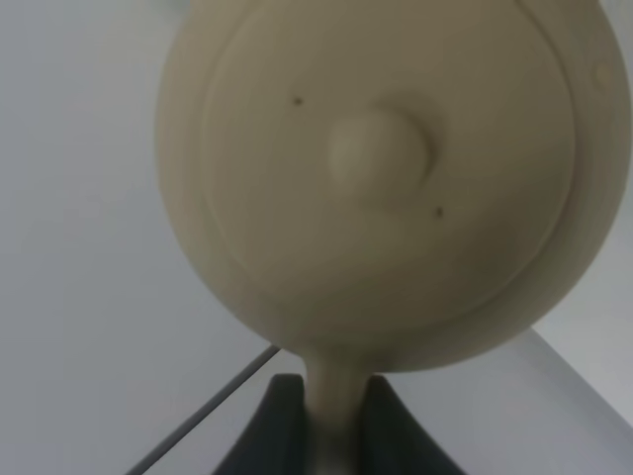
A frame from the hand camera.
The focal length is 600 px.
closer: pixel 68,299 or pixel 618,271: Pixel 618,271
